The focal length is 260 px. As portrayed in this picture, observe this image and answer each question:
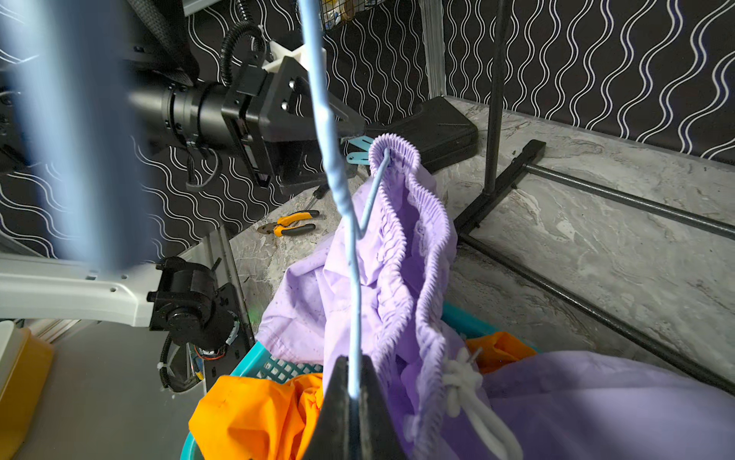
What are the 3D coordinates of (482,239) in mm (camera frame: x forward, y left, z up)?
(426, -210, -23)

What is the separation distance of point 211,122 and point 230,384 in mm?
233

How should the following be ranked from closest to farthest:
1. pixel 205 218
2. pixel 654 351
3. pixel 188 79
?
1. pixel 188 79
2. pixel 654 351
3. pixel 205 218

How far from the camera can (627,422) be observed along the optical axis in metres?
0.150

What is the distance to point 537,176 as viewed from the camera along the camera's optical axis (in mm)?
481

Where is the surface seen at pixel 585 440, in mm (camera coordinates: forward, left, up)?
(156, -139, -122)

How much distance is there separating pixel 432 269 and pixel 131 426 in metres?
0.533

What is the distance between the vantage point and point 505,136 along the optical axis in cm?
58.4

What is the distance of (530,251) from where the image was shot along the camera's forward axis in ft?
1.272

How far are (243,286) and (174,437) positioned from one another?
0.747 feet

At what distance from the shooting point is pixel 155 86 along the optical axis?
20.7 centimetres

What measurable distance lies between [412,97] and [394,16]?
206mm

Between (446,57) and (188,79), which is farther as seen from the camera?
(446,57)

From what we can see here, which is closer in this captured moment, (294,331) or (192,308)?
(294,331)

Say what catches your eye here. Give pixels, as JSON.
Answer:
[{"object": "light-blue wire hanger", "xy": [346, 206]}, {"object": "light-blue clothespin", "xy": [359, 160]}, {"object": "pale lilac shorts", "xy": [397, 279]}]

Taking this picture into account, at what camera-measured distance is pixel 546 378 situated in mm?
192

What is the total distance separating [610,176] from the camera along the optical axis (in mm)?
427

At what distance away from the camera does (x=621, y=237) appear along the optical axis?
0.362 m
